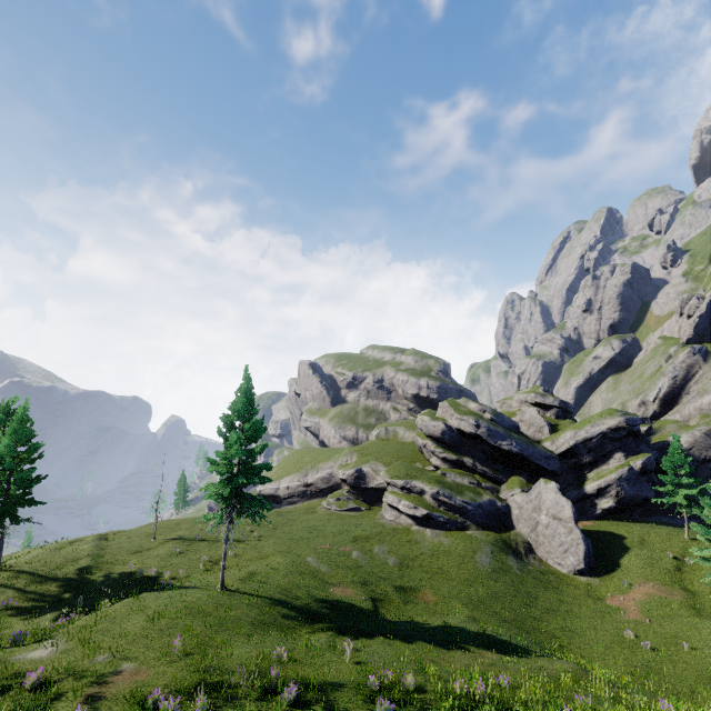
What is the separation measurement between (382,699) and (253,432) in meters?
16.7

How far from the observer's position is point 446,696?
15250mm

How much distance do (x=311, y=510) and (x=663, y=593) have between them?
122ft

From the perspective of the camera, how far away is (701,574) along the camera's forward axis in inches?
1276

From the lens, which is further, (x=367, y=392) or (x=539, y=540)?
(x=367, y=392)

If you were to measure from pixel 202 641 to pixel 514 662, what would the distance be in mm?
17215

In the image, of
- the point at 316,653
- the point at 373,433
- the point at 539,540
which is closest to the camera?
the point at 316,653

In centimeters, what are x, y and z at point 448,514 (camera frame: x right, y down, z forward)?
(1078, 1853, 4131)

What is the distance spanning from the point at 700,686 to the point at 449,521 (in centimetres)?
2148

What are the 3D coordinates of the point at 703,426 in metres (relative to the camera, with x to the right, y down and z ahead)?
(45.31, 9.18, 46.25)

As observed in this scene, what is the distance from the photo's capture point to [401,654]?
1931cm

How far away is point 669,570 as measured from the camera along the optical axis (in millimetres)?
33531

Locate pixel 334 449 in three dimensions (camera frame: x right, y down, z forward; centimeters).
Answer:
(-382, 1744, 6606)

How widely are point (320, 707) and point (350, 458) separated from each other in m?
42.7

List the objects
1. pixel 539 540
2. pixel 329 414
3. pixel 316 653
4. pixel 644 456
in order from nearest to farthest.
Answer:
pixel 316 653
pixel 539 540
pixel 644 456
pixel 329 414

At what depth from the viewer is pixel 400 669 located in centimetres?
1692

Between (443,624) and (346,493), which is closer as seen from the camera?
(443,624)

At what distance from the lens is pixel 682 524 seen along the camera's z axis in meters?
42.8

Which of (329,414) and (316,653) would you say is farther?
(329,414)

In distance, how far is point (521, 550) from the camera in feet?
128

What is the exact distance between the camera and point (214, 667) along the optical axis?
15.7 m

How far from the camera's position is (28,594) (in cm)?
2545

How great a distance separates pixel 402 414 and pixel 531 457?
30.9 m
